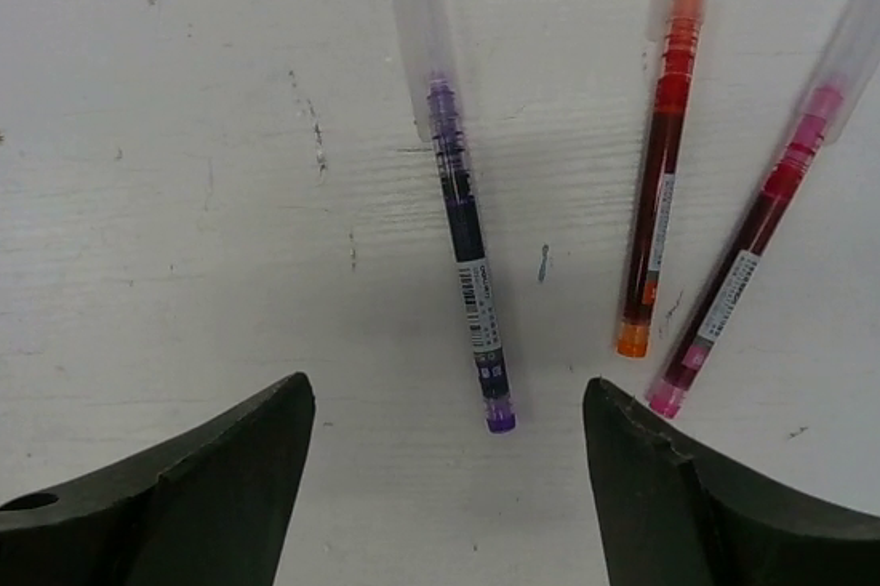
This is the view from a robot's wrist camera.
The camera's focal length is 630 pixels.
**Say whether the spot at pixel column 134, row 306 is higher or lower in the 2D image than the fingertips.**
The spot at pixel column 134, row 306 is higher in the 2D image.

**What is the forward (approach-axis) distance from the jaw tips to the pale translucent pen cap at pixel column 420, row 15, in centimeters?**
Estimated 11.3 cm.

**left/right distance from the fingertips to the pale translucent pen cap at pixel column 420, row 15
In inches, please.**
About 0.4 in left, I think.

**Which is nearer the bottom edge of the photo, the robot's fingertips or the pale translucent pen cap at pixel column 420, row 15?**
The robot's fingertips are closer to the bottom edge than the pale translucent pen cap at pixel column 420, row 15.

